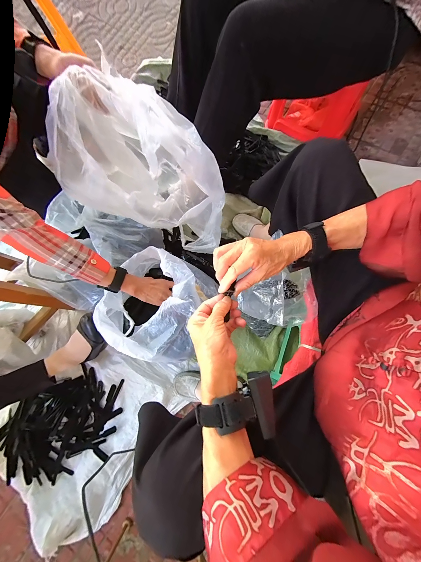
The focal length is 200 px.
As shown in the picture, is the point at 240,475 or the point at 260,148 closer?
the point at 240,475

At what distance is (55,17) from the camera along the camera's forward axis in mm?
705

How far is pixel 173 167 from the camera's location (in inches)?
25.15

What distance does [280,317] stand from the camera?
41.6 cm

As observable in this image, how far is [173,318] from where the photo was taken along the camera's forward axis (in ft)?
1.599

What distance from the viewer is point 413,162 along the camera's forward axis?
0.765 meters

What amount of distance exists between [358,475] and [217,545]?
14.3 cm

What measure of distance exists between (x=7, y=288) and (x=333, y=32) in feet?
2.973

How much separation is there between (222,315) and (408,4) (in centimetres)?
72.8

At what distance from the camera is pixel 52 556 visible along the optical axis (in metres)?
0.525

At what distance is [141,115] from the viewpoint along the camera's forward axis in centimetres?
42.0

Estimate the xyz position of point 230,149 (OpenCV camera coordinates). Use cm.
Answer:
(7.1, -47.4, 72.4)

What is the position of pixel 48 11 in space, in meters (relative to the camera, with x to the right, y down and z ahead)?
(-0.558, -0.926, 0.692)

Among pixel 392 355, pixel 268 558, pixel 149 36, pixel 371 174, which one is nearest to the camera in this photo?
pixel 268 558

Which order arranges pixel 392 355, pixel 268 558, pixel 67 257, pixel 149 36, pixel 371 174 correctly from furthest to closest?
pixel 149 36 > pixel 371 174 > pixel 67 257 > pixel 392 355 > pixel 268 558

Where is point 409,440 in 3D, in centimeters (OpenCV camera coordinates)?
(17.7, 14.2, 17.9)

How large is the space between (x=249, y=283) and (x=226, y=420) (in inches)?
6.78

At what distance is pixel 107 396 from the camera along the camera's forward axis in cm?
64.0

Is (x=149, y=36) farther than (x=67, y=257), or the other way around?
(x=149, y=36)

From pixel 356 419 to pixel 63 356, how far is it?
2.261 feet

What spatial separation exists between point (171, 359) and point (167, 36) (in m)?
1.404

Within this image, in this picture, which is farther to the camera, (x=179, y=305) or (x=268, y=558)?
(x=179, y=305)

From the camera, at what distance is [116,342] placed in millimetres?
469
